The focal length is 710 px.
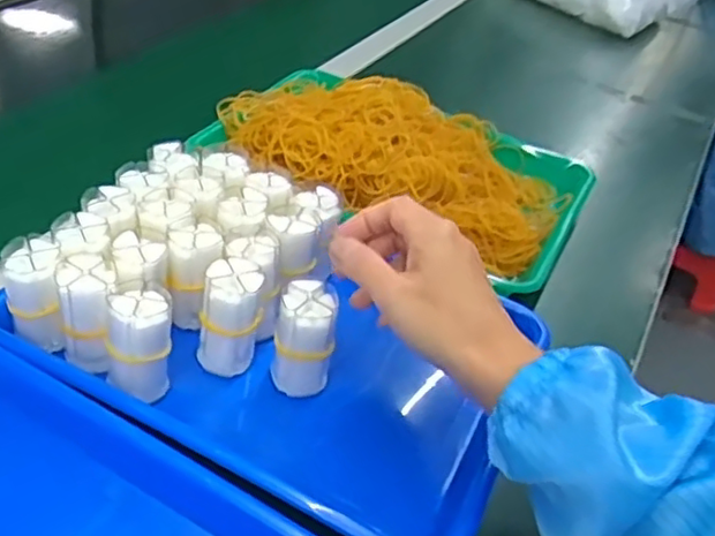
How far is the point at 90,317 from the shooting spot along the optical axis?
0.398 m

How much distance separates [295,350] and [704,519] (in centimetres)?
22.3

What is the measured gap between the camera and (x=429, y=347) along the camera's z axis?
0.379 metres

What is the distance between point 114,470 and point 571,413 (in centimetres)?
24.2

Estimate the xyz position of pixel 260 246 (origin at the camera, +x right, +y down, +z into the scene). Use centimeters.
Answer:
(-6.6, -1.2, 46.2)

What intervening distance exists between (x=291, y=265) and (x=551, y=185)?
34.5cm

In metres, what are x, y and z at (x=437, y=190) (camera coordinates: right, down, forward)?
(0.061, -0.060, 0.612)

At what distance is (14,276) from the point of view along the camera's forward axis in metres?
0.399

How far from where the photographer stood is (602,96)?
3.542 feet

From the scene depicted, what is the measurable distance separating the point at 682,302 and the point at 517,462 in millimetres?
1513

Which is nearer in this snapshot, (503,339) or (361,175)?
(503,339)

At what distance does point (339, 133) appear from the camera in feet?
2.026

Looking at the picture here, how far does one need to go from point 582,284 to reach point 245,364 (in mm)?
895

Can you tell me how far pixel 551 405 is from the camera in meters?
0.344

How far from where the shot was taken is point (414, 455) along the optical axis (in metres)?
0.475

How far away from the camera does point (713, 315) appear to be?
1718mm

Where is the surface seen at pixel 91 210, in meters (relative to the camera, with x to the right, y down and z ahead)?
(-0.177, -0.037, 0.454)

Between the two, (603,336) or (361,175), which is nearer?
(361,175)

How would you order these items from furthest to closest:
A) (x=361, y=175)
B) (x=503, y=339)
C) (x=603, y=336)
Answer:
(x=603, y=336) > (x=361, y=175) > (x=503, y=339)

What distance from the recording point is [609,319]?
1227 mm

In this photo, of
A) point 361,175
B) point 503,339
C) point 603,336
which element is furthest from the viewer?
point 603,336

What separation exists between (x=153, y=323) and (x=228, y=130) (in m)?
0.315
